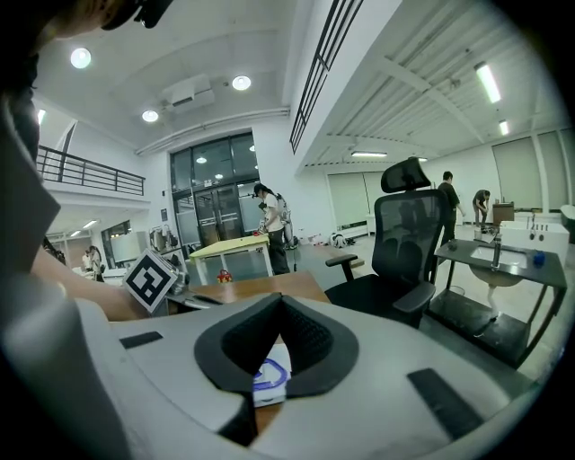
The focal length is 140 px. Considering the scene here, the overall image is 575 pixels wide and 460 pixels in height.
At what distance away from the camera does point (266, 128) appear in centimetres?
408.6

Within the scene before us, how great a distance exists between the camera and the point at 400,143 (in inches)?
109.45

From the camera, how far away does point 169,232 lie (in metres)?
3.889

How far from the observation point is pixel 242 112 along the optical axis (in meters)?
3.569

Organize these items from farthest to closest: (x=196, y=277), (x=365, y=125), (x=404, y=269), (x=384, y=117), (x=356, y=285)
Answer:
(x=196, y=277), (x=365, y=125), (x=384, y=117), (x=356, y=285), (x=404, y=269)

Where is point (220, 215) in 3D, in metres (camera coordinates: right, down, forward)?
(-2.266, -0.464, 4.507)

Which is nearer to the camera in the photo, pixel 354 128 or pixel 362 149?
pixel 354 128

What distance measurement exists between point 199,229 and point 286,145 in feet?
13.984

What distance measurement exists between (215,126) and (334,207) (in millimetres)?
5101

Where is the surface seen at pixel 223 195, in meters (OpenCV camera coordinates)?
(-2.169, -1.160, 4.469)

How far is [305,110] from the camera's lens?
8.139 feet

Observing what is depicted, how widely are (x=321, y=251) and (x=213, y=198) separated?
13.116 feet

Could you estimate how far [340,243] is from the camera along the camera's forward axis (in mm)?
3897

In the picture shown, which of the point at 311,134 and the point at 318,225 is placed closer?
the point at 311,134

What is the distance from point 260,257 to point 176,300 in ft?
12.206

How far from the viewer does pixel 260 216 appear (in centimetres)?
463.5

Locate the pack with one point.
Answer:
(272, 375)

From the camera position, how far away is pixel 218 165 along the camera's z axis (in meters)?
4.329
